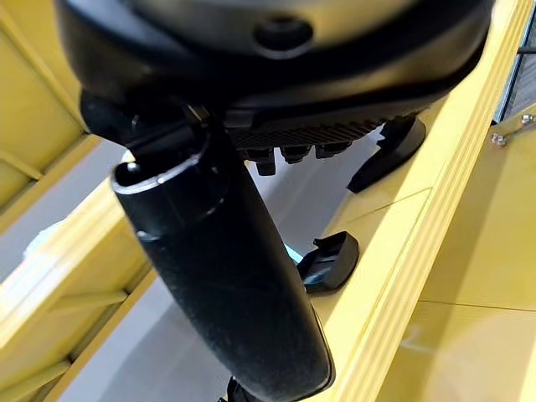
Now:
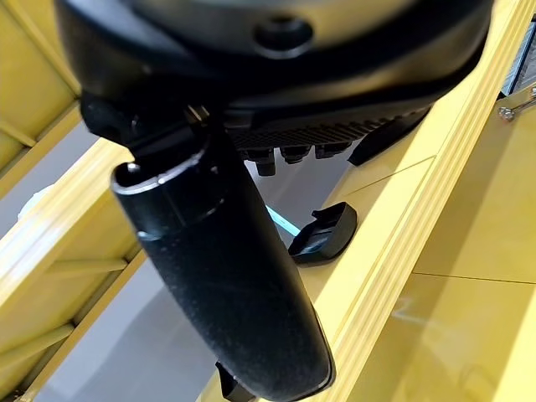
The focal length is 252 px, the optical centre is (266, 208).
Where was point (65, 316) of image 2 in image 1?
[63, 352]
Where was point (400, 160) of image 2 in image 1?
[399, 188]
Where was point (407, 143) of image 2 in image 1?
[404, 173]
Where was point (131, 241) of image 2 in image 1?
[133, 272]
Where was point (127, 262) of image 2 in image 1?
[128, 294]
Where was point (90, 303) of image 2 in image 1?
[89, 337]
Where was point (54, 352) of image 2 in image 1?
[49, 389]
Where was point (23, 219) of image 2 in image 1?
[30, 257]
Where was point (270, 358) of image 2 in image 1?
on the gripper
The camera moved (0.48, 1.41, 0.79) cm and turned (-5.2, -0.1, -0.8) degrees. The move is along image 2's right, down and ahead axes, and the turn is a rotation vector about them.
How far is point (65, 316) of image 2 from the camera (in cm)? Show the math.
In image 1: (63, 352)
Lens distortion: small
Without the rotation = (63, 352) rotated by (5.2, 0.1, 0.8) degrees = (71, 320)
Parallax in x = 71 - 65 = 6 px, too small to triangulate
Estimated depth ≈ 59.7 cm
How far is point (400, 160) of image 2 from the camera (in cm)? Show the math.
In image 1: (399, 188)
Lens distortion: small
Without the rotation = (399, 188) rotated by (5.2, 0.1, 0.8) degrees = (401, 167)
Parallax in y = 167 - 160 = 7 px, too small to triangulate
Estimated depth ≈ 51.5 cm
